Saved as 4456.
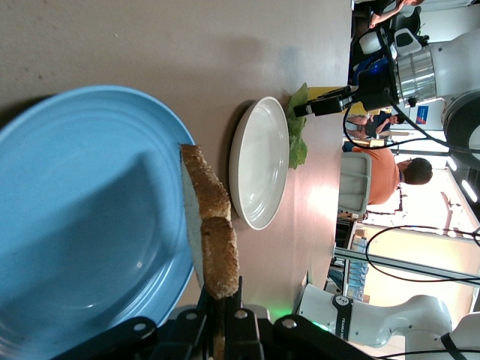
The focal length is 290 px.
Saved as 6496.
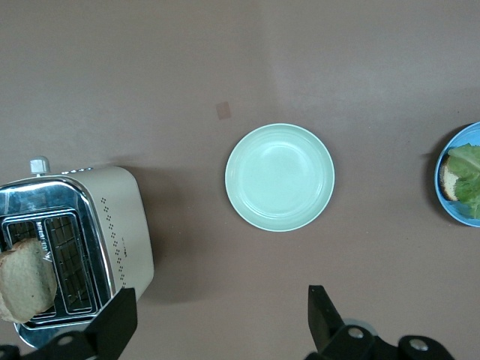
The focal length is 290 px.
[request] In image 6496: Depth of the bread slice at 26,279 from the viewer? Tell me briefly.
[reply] About 386 millimetres.
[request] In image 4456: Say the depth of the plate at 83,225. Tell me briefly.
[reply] Its depth is about 196 millimetres.
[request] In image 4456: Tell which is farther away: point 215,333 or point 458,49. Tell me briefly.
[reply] Point 458,49.
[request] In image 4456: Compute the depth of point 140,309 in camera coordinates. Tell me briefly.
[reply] Roughly 247 millimetres from the viewpoint.
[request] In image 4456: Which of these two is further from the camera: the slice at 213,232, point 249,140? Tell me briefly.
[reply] My answer is point 249,140.
